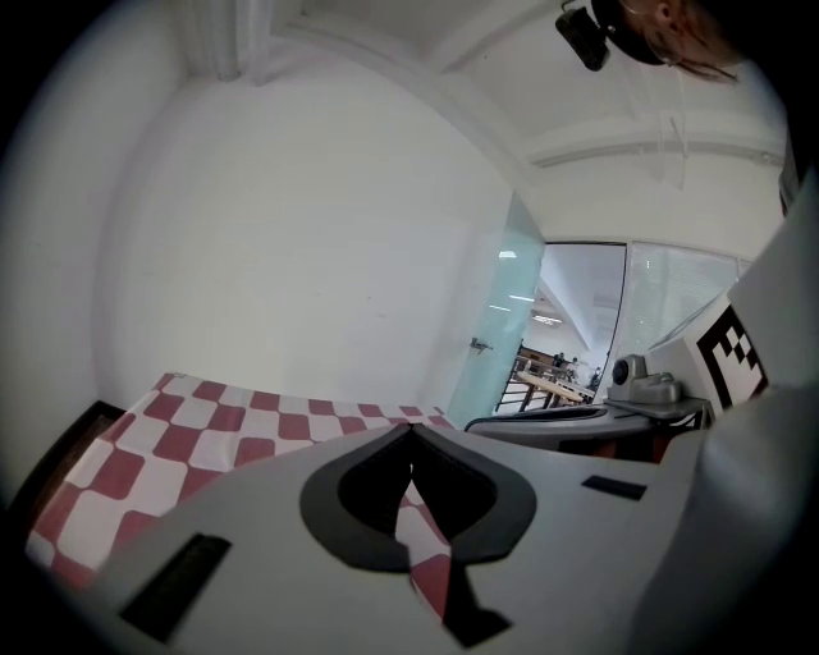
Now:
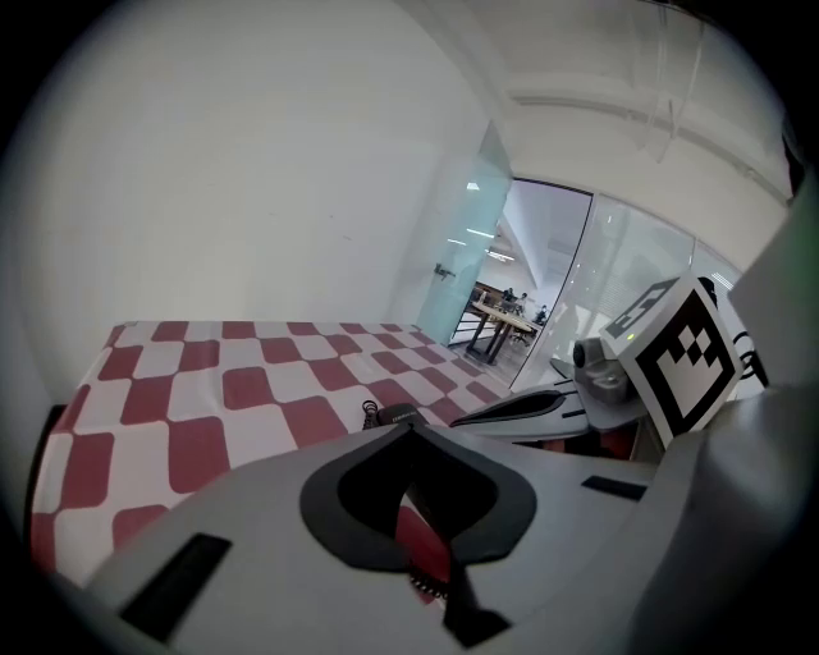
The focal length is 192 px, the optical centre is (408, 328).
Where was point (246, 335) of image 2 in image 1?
[270, 408]
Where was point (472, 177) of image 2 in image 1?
[503, 247]
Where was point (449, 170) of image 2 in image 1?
[480, 245]
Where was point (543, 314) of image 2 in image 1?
[596, 376]
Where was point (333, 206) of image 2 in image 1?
[370, 288]
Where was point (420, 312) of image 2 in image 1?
[455, 389]
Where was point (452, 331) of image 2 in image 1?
[495, 405]
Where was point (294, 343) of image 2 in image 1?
[309, 421]
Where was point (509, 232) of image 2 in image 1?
[550, 295]
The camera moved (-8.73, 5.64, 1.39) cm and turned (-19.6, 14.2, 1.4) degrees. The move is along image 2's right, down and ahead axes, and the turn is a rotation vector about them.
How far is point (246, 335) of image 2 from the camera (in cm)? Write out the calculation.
Match in image 1: (270, 408)
Lens distortion: too large to triangulate
Estimated depth ≈ 30.5 cm
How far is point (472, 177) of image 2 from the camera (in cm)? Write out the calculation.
Match in image 1: (503, 247)
Lens distortion: too large to triangulate
Estimated depth ≈ 129.3 cm
